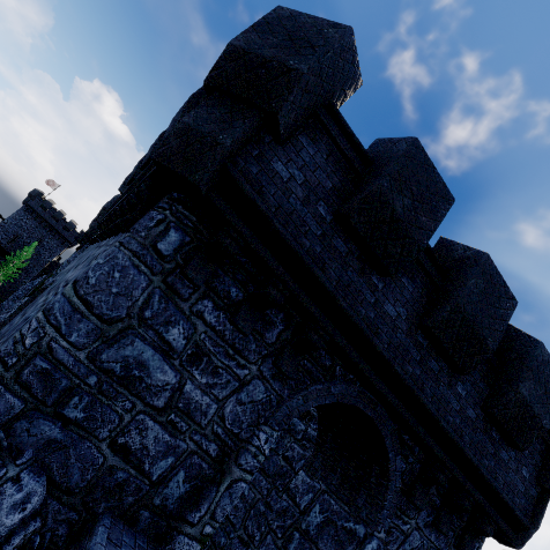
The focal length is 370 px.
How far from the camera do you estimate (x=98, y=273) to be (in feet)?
15.0

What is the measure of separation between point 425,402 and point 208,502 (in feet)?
12.7

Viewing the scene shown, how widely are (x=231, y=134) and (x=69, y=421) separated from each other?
3929 mm

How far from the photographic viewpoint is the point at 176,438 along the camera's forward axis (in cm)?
505

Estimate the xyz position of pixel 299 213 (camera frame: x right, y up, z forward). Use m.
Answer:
(0.35, 0.91, 5.26)

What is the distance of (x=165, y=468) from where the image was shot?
500 centimetres

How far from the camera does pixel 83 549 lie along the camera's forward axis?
407cm

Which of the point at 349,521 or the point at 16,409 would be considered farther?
the point at 349,521

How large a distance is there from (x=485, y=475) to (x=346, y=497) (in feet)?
8.91

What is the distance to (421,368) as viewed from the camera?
6657 mm

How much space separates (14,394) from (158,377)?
5.10ft

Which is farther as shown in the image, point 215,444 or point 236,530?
point 236,530

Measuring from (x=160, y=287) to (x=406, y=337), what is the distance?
4153mm

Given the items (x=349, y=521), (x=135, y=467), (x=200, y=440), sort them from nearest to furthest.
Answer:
(x=135, y=467) → (x=200, y=440) → (x=349, y=521)

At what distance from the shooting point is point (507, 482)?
26.5ft

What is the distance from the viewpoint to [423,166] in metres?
5.75

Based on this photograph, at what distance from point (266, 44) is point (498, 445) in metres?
8.57

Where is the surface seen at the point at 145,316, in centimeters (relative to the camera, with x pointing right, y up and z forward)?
(-166, -50, 475)

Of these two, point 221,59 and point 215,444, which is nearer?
point 221,59

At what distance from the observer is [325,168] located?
17.9 ft

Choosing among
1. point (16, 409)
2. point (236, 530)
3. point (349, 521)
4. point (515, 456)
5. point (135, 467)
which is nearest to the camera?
point (16, 409)

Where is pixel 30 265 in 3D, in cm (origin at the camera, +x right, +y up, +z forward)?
(-4238, 190, 6308)

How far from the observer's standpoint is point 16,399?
413cm
